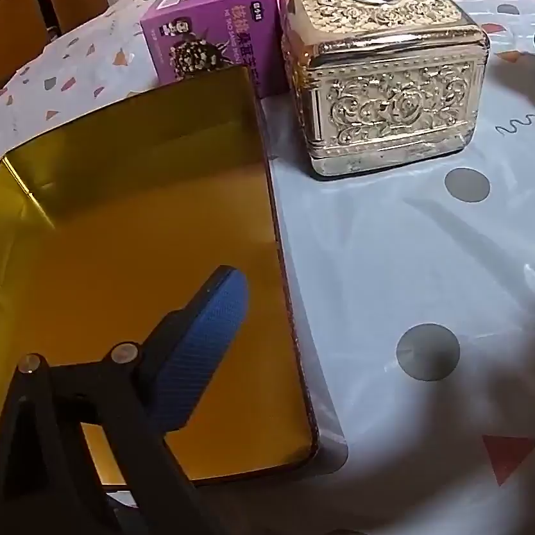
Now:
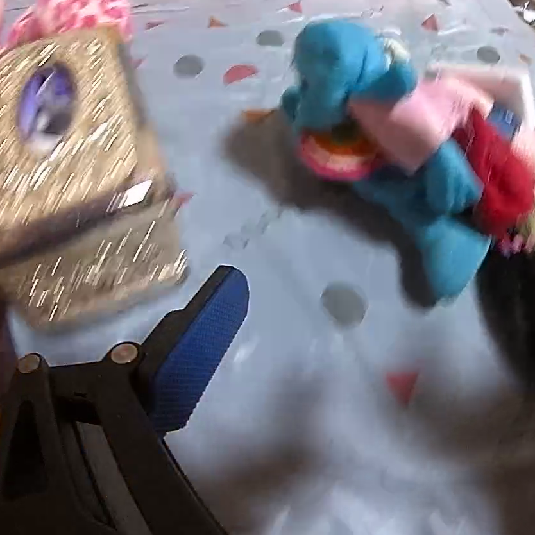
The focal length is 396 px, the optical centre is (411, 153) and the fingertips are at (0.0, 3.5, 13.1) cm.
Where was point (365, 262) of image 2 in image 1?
out of view
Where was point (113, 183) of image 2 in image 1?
[448, 21]
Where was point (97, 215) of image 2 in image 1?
[436, 35]
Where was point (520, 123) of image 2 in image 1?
out of view
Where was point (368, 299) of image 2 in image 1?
out of view
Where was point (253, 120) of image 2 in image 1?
[507, 59]
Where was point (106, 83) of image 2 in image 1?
out of view
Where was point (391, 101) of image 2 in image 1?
out of view
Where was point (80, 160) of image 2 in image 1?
[414, 9]
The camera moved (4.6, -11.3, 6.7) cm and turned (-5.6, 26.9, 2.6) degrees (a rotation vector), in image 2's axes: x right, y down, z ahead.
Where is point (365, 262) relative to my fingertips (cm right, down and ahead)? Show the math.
Match in image 1: out of view, so can't triangulate
Estimated depth ≈ 26.9 cm
Right of the camera ≈ -3.3 cm
Down from the camera ≈ 7.7 cm
From the fingertips = (right, down, depth) - fingertips = (-3.3, 7.7, 26.9) - (0.0, 3.5, 13.1) = (-3.3, 4.2, 13.8) cm
Between the fingers? no
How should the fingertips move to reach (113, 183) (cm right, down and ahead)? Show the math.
Match in image 1: (448, 21)
Lens distortion: too large to triangulate
Estimated depth ≈ 13.8 cm
Right of the camera ≈ -13.2 cm
Down from the camera ≈ 1.3 cm
From the fingertips = (right, down, depth) - fingertips = (-13.2, 1.3, 13.8) - (0.0, 3.5, 13.1) = (-13.2, -2.2, 0.7) cm
Between the fingers? no
